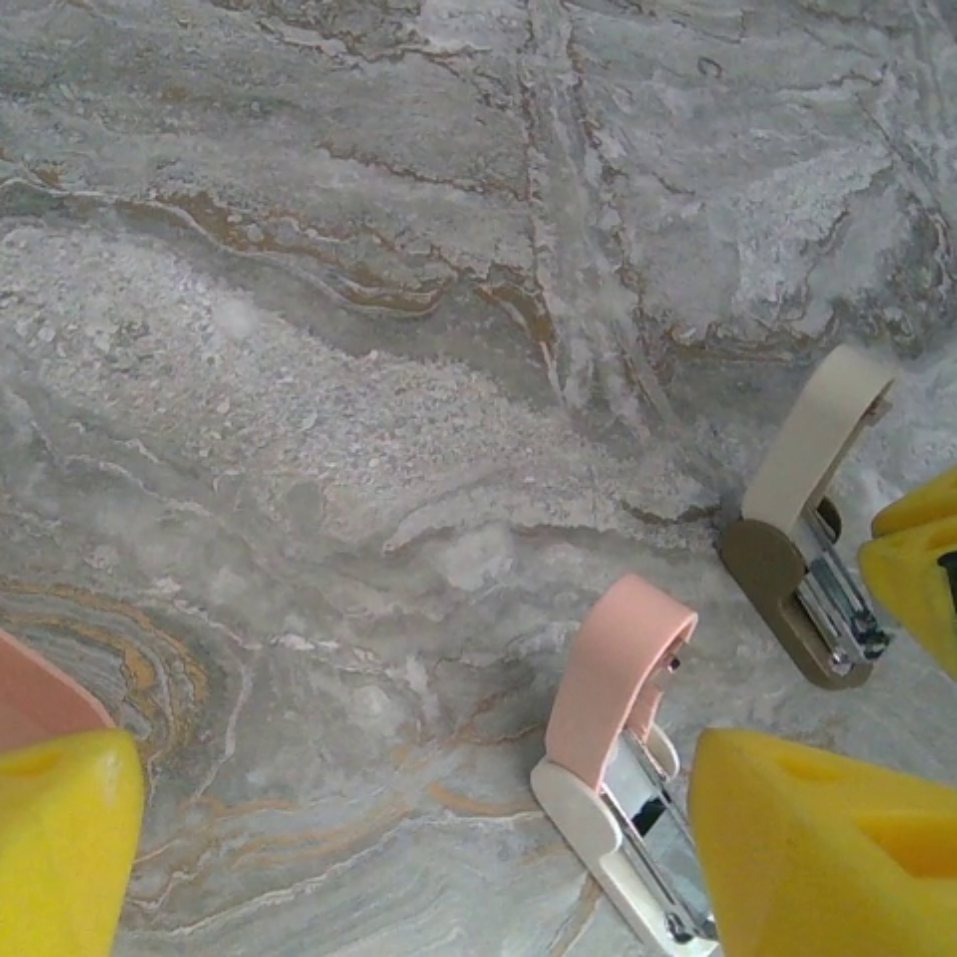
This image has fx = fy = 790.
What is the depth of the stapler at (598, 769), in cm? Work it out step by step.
Real span ≈ 3.6 cm
Edge pixels: (530, 774), (677, 765)
Span in the image = √((677 - 530)² + (774 - 765)²) = 147 px
Depth = focal length · real span / span in the image = 790 · 3.6 / 147 = 19.3 cm
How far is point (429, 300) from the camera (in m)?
0.24
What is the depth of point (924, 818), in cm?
6.9
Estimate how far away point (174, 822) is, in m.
0.17
